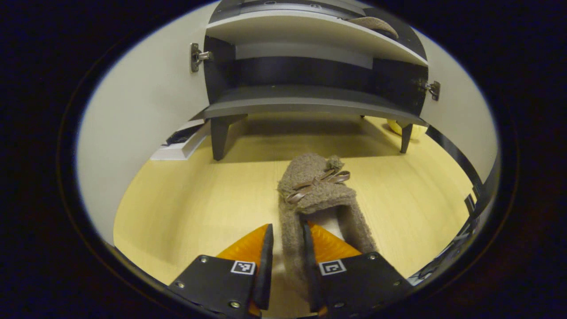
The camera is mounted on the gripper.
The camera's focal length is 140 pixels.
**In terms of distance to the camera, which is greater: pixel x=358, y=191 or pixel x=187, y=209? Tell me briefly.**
pixel x=358, y=191

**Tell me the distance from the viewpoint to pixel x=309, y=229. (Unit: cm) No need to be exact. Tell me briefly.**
12 centimetres or so.

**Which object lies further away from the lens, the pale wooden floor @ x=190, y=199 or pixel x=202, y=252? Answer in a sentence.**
It's the pale wooden floor @ x=190, y=199.

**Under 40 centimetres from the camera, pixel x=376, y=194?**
Yep

